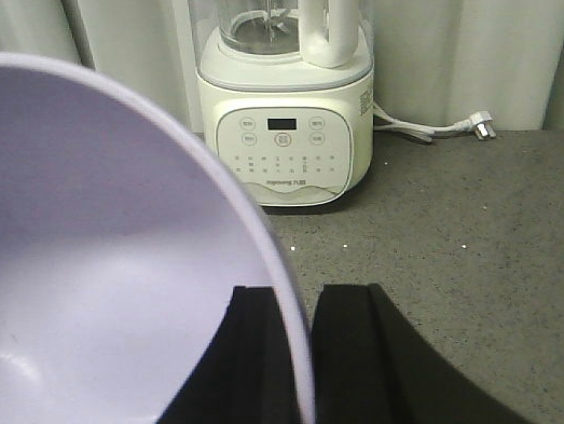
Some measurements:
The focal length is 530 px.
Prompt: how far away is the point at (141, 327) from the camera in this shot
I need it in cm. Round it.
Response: Close to 16 cm.

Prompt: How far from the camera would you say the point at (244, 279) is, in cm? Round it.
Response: Somewhere near 14 cm.

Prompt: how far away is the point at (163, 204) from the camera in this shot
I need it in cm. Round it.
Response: It's about 14 cm away.

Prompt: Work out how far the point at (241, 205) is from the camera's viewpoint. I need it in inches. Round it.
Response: I'd estimate 4 in.

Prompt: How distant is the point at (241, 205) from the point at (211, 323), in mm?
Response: They're about 58 mm apart.

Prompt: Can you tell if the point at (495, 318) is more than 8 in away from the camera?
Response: Yes

